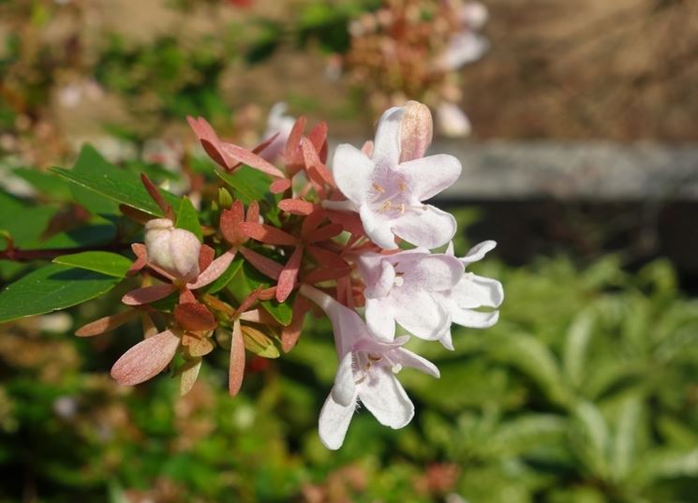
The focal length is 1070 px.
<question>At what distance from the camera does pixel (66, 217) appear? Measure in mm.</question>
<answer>204 mm.</answer>
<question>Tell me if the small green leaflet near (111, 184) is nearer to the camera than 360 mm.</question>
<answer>Yes.</answer>
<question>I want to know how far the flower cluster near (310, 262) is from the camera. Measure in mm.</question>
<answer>158 mm.</answer>
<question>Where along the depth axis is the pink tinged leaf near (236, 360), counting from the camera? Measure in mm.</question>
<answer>149 mm.</answer>
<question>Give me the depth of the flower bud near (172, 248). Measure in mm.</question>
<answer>144 mm.</answer>
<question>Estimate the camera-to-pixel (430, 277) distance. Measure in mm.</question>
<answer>155 mm.</answer>
